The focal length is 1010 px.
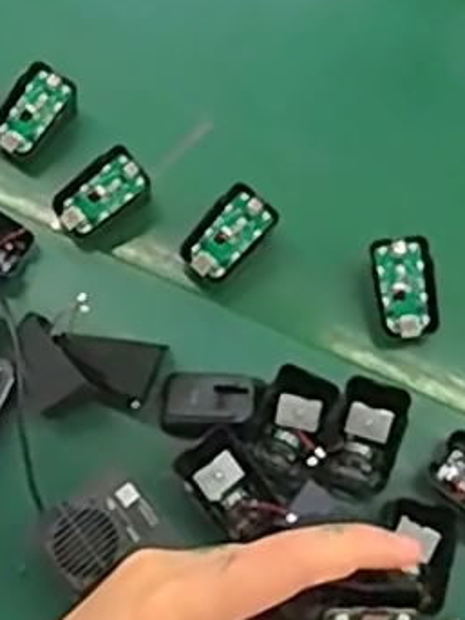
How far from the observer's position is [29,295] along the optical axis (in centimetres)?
72.9

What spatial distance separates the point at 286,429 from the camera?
2.224ft

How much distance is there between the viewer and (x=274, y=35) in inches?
34.42

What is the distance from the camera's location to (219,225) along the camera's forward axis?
2.352 feet

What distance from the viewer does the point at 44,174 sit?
0.778 meters

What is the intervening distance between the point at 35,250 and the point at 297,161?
25.8 centimetres

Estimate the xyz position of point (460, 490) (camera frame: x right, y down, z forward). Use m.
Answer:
(0.146, 0.114, 0.666)

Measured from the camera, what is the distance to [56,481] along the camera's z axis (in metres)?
0.655

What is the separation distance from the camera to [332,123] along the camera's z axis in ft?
2.904

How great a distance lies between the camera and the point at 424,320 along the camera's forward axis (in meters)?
0.708

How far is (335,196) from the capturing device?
879 mm

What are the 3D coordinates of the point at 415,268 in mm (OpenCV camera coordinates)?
(127, -30, 707)

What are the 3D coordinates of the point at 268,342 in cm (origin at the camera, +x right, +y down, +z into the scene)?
(2.6, 2.2, 73.7)

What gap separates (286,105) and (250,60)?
0.167 ft
